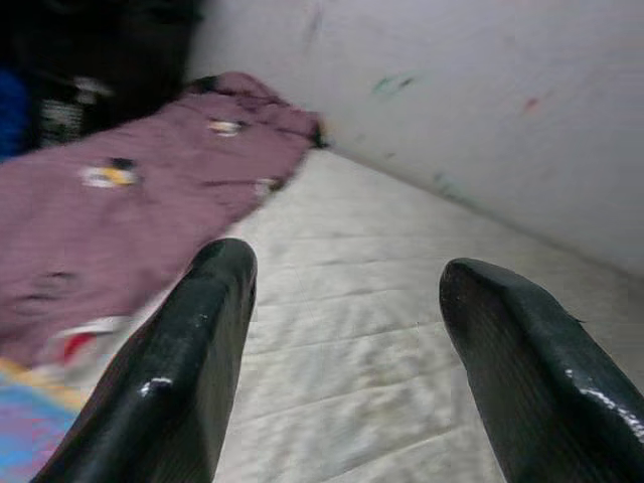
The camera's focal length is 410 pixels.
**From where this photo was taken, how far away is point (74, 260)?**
0.565 m

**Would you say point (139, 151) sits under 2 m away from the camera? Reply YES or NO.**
YES

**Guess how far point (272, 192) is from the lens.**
0.980 m

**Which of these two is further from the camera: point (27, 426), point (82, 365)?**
point (82, 365)

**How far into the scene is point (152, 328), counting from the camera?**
0.063 m

